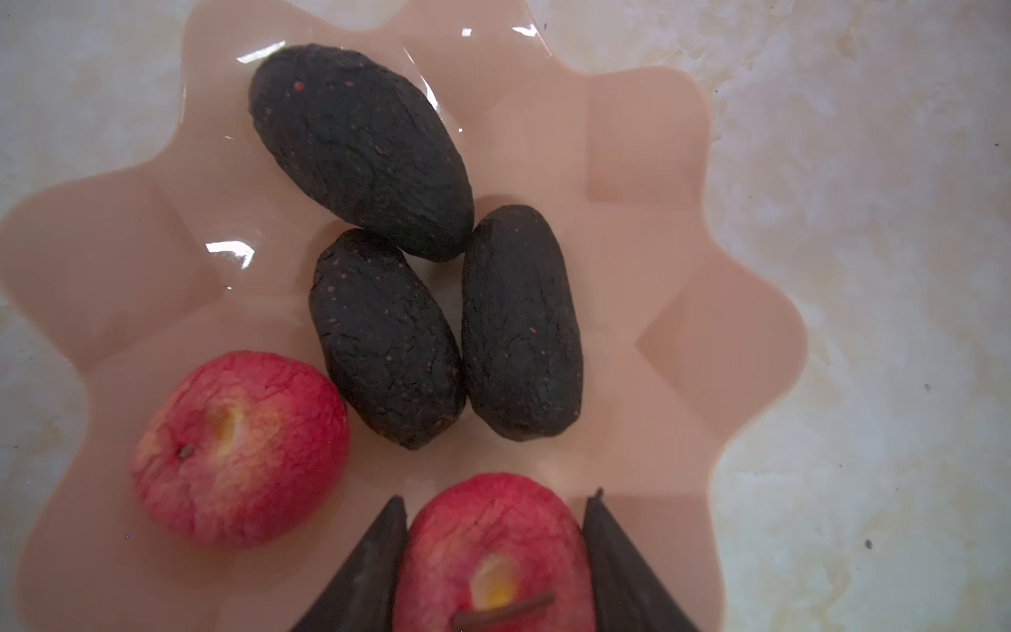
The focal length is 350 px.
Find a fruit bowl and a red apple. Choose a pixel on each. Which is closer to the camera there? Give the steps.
Fruit bowl: pixel (156, 259), depth ≈ 12.7 cm
Red apple: pixel (496, 549), depth ≈ 7.9 cm
Compare the depths: 7.9 < 12.7
Answer: red apple
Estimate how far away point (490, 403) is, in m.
0.129
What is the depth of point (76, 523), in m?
0.100
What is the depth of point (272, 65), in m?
0.114
